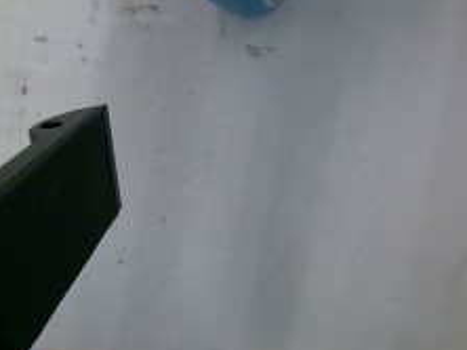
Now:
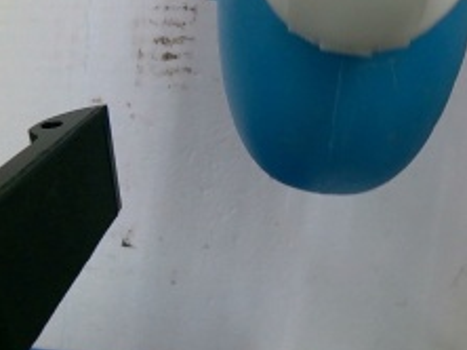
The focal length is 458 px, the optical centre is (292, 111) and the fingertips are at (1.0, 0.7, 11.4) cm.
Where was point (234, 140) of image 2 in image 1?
[204, 93]
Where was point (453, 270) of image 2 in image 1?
[455, 260]
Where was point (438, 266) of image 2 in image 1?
[439, 254]
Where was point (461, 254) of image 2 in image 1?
[466, 240]
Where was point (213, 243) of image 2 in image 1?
[171, 216]
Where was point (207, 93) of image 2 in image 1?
[175, 37]
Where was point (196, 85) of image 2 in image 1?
[163, 26]
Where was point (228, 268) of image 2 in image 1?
[188, 247]
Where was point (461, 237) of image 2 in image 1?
out of view
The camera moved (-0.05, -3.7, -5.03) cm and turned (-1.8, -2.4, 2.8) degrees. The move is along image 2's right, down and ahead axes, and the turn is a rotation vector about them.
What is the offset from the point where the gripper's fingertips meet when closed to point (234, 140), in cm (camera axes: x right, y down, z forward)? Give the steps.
Same point in image 1: (204, 93)
Lens distortion: small
Corrected for the turn = (204, 93) rotated by (1.8, 2.4, -2.8) degrees = (222, 83)
Disparity in y = 83 − 140 = -57 px
Pixels from centre = 83 − 111 = -28 px
Depth = (focal length × move down − pixels from centre × move ahead) ÷ disparity = (458 × (-3.7) − (-28) × (-5.03)) ÷ (-57) = (-1694.6 − 140.84) ÷ (-57) = -1835.44 ÷ (-57) = 32.2 cm
Right of the camera = (x − centre x) × depth ÷ focal length = (234 − 292) × 32.2 ÷ 458 = -4.1 cm
Down from the camera = (y − centre y) × depth ÷ focal length = (140 − 111) × 32.2 ÷ 458 = 2.0 cm
Offset = (right, down, depth) − fingertips = (-4.1, 2.0, 32.2) − (1.0, 0.7, 11.4) = (-5.1, 1.3, 20.8) cm
If I closed now, would that point be between the fingertips? no
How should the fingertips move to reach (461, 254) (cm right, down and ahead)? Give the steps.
Same point in image 1: (466, 240)
Lens distortion: small
Corrected for the turn = (466, 240) rotated by (1.8, 2.4, -2.8) degrees = (493, 218)
Disparity in y = 218 − 254 = -36 px
Pixels from centre = 218 − 111 = 107 px
Depth = (focal length × move down − pixels from centre × move ahead) ÷ disparity = (458 × (-3.7) − 107 × (-5.03)) ÷ (-36) = (-1694.6 − (-538.21)) ÷ (-36) = -1156.39 ÷ (-36) = 32.1 cm
Right of the camera = (x − centre x) × depth ÷ focal length = (461 − 292) × 32.1 ÷ 458 = 11.8 cm
Down from the camera = (y − centre y) × depth ÷ focal length = (254 − 111) × 32.1 ÷ 458 = 10.0 cm
Offset = (right, down, depth) − fingertips = (11.8, 10.0, 32.1) − (1.0, 0.7, 11.4) = (10.8, 9.3, 20.7) cm
If I closed now, would that point be between the fingertips? no
